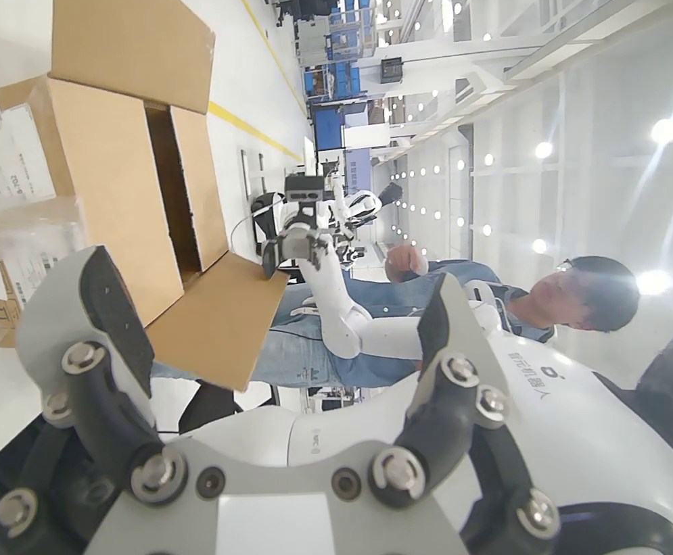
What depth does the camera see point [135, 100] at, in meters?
Somewhere near 0.30 meters.
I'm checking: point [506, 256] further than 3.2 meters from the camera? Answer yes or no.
Yes.
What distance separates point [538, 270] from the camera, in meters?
The depth is 4.71 meters.
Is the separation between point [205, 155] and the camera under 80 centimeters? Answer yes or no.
Yes.
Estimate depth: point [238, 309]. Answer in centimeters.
Around 43 centimeters.
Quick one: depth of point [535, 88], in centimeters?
Approximately 468 centimeters.
